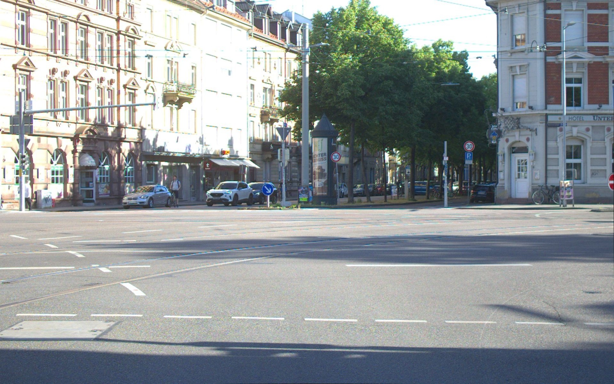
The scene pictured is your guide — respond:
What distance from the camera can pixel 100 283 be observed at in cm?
1413

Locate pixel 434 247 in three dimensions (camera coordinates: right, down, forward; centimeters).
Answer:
(245, 112, 2070)

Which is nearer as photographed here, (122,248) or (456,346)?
(456,346)

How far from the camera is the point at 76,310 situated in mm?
11331

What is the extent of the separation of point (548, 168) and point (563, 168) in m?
0.77

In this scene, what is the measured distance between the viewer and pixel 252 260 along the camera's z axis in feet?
57.7

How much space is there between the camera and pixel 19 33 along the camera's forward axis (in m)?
60.5

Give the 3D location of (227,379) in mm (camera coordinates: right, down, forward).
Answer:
(-553, 1361, 7843)

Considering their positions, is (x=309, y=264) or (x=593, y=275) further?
(x=309, y=264)

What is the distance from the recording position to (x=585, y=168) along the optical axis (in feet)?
190

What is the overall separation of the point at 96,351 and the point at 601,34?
5244cm

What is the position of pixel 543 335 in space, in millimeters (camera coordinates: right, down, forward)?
(2192, 1351, 10087)

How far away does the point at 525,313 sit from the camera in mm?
11824

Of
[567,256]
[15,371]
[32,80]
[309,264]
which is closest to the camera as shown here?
[15,371]

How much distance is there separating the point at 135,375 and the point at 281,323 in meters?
2.83

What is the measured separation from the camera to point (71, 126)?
66222 millimetres

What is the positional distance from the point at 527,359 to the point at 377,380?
1.61 m

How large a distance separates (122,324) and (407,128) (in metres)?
68.4

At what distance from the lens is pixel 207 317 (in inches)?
429

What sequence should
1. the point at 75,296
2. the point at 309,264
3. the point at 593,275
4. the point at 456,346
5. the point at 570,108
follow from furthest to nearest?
the point at 570,108, the point at 309,264, the point at 593,275, the point at 75,296, the point at 456,346

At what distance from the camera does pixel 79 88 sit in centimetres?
6721

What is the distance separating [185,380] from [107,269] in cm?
844
